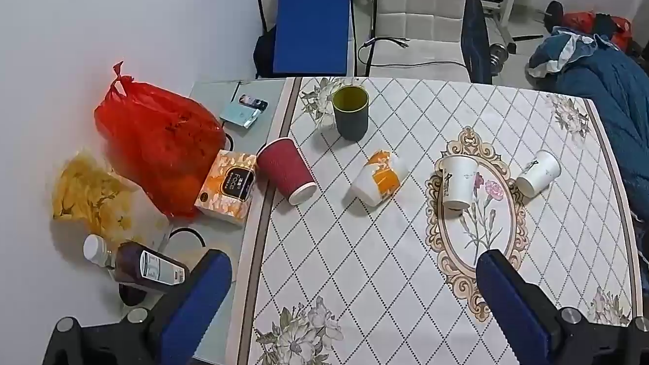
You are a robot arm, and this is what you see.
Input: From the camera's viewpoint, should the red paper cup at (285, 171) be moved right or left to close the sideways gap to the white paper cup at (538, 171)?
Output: right
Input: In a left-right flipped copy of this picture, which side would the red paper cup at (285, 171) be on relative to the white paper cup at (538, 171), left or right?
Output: right
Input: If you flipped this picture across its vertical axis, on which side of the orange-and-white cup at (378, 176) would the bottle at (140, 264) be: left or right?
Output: right
